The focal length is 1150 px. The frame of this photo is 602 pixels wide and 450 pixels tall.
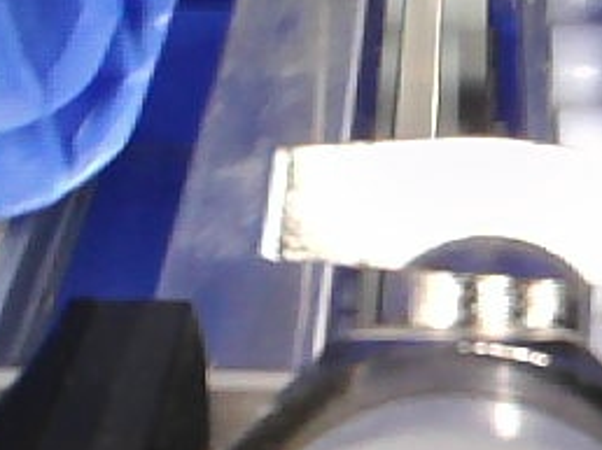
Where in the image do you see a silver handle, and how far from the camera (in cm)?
(500, 213), 10.7 cm

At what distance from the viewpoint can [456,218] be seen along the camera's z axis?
4.13 inches

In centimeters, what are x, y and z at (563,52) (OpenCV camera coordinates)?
(8.0, -5.2, 34.2)

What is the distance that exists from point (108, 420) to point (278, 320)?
0.572 feet

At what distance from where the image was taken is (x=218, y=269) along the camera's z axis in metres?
0.279

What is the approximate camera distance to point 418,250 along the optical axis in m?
0.104

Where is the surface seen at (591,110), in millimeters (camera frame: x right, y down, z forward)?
(85, -33, 329)

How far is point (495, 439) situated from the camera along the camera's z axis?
3.33 inches

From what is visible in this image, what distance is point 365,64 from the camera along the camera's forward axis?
32.4 cm

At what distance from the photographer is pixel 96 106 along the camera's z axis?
315mm

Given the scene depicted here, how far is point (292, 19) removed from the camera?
0.328 meters

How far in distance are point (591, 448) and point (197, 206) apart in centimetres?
21.2

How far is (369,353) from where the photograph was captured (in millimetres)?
105
